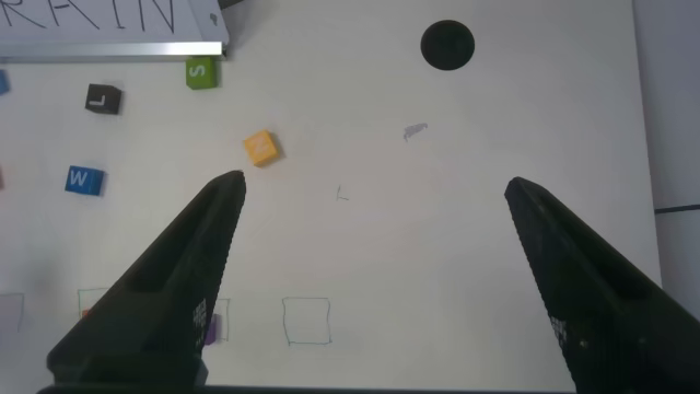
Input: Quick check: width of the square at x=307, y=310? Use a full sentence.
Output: Width-wise, the square at x=307, y=310 comes in at 0.048 m.
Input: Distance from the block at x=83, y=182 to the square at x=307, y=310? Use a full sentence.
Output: A straight line from the square at x=307, y=310 to the block at x=83, y=182 would be 0.286 m long.
